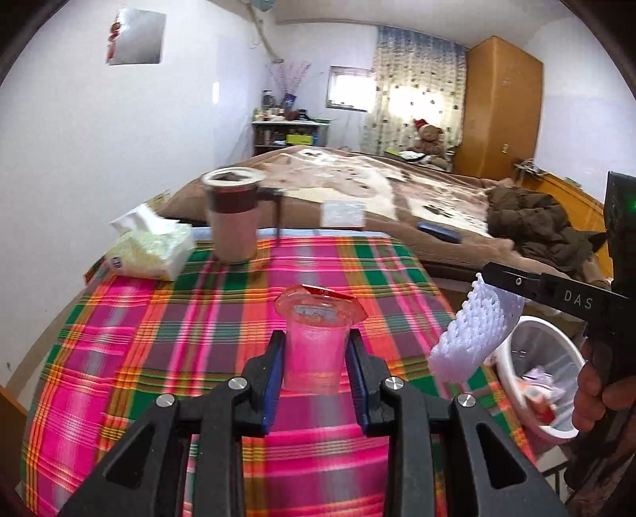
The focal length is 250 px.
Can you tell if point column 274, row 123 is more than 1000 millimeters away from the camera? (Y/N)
Y

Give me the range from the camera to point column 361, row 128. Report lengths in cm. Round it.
That's 224 centimeters.

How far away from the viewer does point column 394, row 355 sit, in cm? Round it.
It's roughly 25 centimeters from the lens.

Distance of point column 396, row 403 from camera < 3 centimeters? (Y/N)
N

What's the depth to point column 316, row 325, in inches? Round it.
It's roughly 4 inches from the lens.

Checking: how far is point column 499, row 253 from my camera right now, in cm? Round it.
It's 58 centimeters away.

